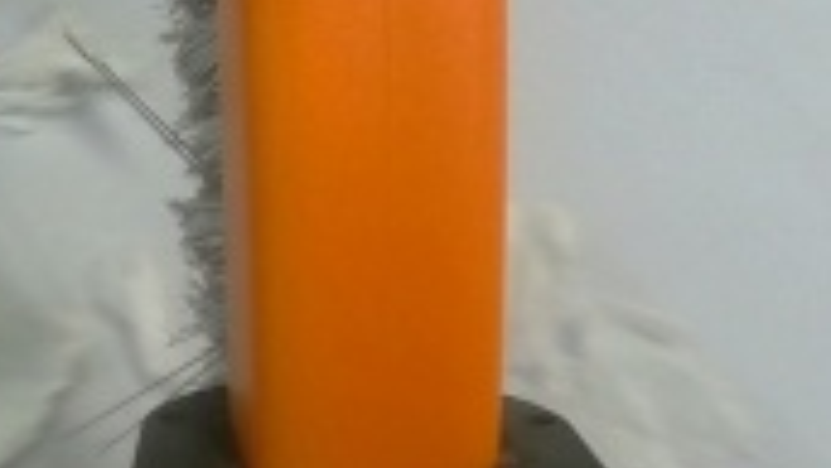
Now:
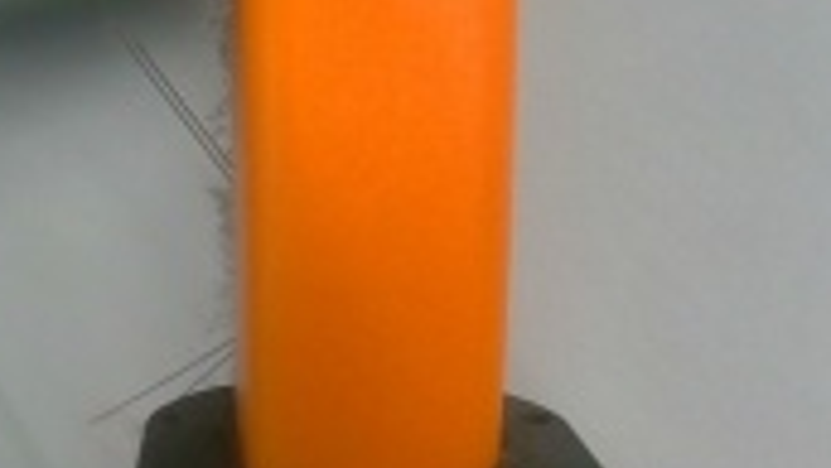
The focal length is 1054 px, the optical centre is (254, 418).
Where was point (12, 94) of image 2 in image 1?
out of view
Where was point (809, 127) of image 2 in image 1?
out of view
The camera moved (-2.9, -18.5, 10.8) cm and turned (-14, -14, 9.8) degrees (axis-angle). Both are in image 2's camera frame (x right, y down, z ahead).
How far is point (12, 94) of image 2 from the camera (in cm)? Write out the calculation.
In image 1: out of view, so can't triangulate
Depth by eye ~ 19.2 cm
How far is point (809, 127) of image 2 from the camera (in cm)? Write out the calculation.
In image 1: out of view, so can't triangulate
Depth by eye ~ 15.9 cm
